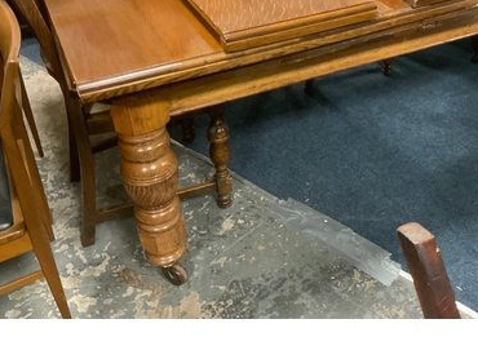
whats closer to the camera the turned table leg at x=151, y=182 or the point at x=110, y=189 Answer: The turned table leg at x=151, y=182
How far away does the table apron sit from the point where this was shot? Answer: 2.53 m
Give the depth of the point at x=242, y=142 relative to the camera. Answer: 3.44 m
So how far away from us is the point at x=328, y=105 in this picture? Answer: 3.72 m
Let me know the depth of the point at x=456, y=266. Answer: 2.83 m
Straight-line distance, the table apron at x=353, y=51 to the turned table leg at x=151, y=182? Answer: 0.72 m
